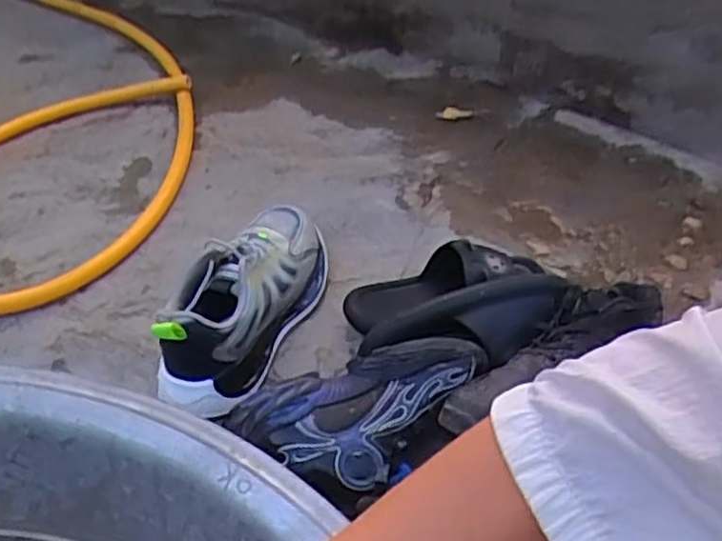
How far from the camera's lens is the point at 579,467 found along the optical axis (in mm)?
286

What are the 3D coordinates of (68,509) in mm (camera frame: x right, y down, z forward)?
(-196, 160, 488)

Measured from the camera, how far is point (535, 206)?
983mm

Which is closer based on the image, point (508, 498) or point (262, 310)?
point (508, 498)

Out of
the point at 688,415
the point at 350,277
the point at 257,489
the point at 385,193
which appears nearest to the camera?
the point at 688,415

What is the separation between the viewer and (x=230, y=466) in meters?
0.423

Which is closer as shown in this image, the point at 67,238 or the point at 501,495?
the point at 501,495

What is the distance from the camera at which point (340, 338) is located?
805mm

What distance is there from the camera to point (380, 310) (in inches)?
30.05

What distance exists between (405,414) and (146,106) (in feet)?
2.429

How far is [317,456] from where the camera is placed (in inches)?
23.62

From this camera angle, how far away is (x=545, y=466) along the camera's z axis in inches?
11.50

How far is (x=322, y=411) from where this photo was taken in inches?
24.48

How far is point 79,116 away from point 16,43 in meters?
0.276

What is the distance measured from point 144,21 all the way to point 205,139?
56.0 centimetres

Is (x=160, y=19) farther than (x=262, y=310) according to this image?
Yes

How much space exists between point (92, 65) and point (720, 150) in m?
1.012

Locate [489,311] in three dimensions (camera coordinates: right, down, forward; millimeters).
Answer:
(121, 39, 687)

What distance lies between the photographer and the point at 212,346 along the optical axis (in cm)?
67.5

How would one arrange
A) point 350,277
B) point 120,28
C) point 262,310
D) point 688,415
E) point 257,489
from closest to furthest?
point 688,415 → point 257,489 → point 262,310 → point 350,277 → point 120,28

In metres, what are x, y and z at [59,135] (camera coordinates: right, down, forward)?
(-0.447, -0.200, 1.084)

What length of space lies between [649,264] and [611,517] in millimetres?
651

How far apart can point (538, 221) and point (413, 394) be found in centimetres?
40.4
